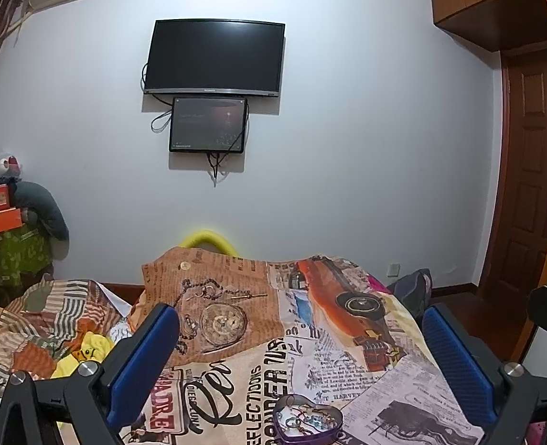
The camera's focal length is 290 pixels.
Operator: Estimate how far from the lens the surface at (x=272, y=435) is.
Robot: 0.33 metres
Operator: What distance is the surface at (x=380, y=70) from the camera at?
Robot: 1.54 metres
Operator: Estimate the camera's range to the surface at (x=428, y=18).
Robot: 1.48 metres
